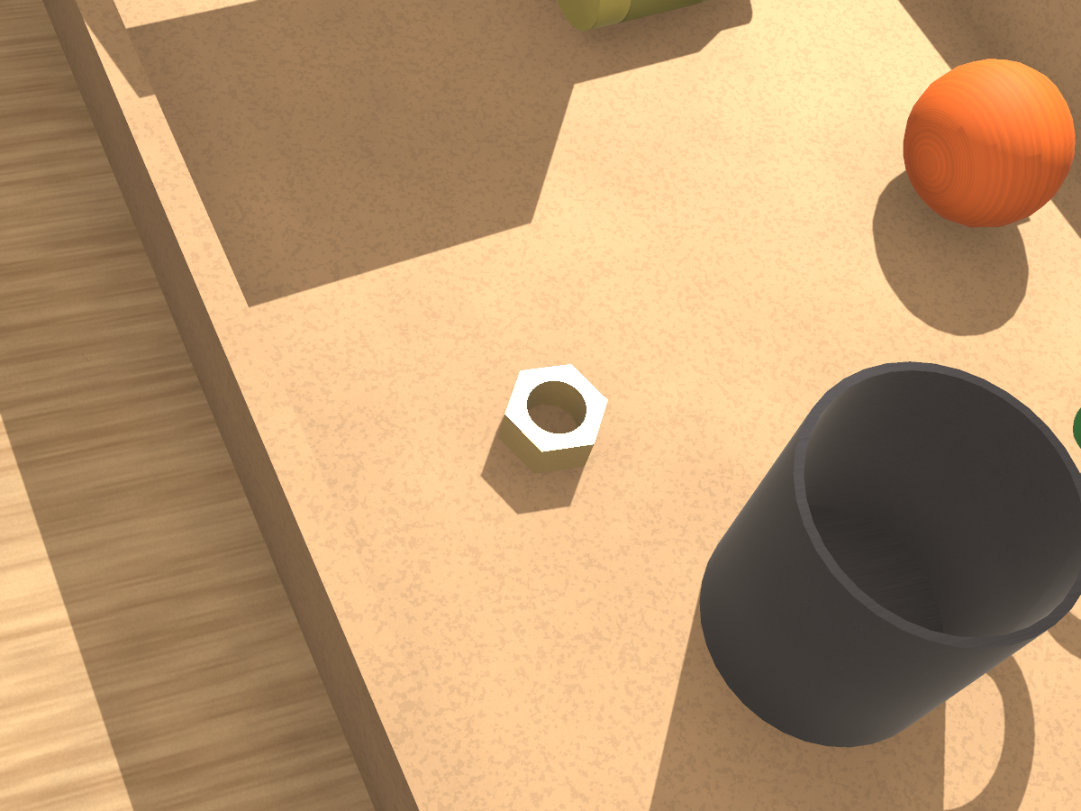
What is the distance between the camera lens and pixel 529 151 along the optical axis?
529mm

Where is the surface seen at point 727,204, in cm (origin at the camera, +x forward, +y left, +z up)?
(53.3, -7.5, 8.1)

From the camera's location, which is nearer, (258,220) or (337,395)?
(337,395)

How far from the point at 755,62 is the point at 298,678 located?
1.087ft

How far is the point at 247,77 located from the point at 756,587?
29.1 cm

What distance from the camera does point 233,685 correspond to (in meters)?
0.409

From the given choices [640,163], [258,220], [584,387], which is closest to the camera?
[584,387]

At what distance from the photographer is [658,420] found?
477 mm

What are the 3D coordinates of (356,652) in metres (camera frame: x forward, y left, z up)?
(0.343, 0.048, -0.064)

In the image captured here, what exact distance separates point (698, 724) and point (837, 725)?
44 mm

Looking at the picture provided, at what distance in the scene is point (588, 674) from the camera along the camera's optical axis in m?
0.426

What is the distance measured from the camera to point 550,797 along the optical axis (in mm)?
405

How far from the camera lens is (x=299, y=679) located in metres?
0.413

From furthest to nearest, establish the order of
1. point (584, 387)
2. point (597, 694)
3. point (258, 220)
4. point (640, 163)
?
point (640, 163) → point (258, 220) → point (584, 387) → point (597, 694)

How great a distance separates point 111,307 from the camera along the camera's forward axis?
46.7 centimetres

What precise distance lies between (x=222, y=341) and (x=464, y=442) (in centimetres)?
10.7

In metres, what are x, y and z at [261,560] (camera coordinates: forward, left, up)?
(0.430, 0.091, -0.050)

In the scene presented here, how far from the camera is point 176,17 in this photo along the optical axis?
0.534 meters

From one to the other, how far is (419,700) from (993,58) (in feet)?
1.388

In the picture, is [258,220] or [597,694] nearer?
[597,694]

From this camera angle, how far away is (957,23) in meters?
0.608

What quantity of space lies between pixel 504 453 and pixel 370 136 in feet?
0.482
